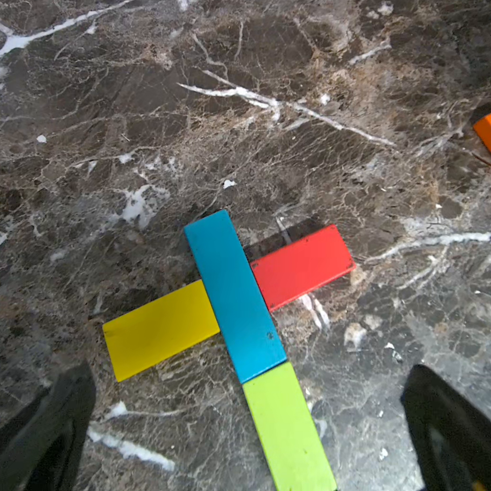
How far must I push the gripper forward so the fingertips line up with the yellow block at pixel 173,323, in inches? Looks like 2.7 inches.
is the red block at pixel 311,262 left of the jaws no
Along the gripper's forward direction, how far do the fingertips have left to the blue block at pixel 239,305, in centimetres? Approx. 7.6 centimetres.
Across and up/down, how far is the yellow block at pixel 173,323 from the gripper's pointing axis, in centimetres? It's 3.9 centimetres to the left and 5.1 centimetres down in the gripper's frame.
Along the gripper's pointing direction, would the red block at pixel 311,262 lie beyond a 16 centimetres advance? no
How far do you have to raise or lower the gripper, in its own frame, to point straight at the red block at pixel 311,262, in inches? In the gripper's frame, the vertical correction needed to align with the red block at pixel 311,262 is 1.2 inches down.
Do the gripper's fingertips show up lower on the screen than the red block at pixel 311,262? Yes.
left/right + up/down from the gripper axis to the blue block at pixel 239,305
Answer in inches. To center the blue block at pixel 239,305 on the tool axis, the gripper moves 0.1 inches to the left and 1.8 inches down.
